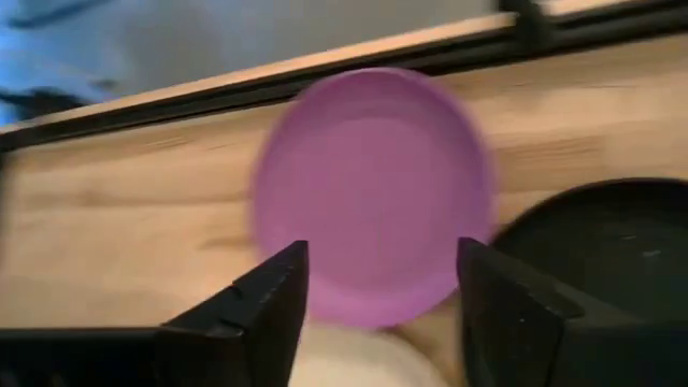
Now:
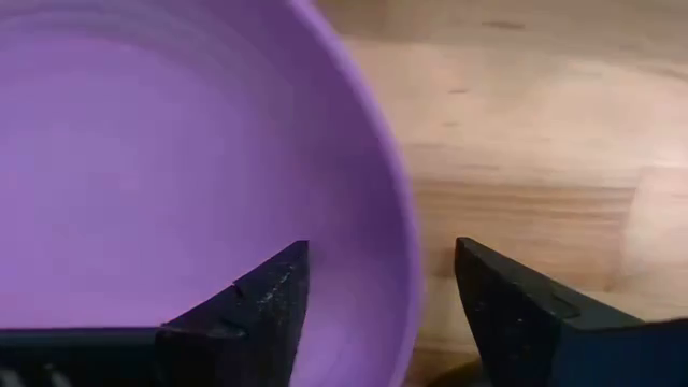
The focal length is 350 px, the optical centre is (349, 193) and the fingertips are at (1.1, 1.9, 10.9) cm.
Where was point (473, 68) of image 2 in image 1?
[513, 101]
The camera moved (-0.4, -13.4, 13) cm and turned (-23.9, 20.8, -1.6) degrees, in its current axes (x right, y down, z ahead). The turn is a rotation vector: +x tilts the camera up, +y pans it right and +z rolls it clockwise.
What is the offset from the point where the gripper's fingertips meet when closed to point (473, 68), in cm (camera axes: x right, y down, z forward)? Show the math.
Same point in image 1: (513, 101)
Lens distortion: small
Corrected for the turn = (513, 101) rotated by (23.9, -20.8, 1.6) degrees = (397, -62)
Disparity in y = -62 - 68 = -130 px
Pixels from centre = -62 - 193 = -255 px
Depth = (focal length × move down - pixels from centre × move ahead) / disparity = (350 × (-13.4) - (-255) × 13) / (-130) = (-4690 - (-3315)) / (-130) = -1375 / (-130) = 10.6 cm
Right of the camera = (x - centre x) × depth / focal length = (473 - 349) × 10.6 / 350 = 3.8 cm
Down from the camera = (y - centre y) × depth / focal length = (68 - 193) × 10.6 / 350 = -3.8 cm
From the fingertips = (right, down, depth) - fingertips = (3.8, -3.8, 10.6) - (1.1, 1.9, 10.9) = (2.7, -5.7, -0.3) cm
Is that point where the fingertips would close? no
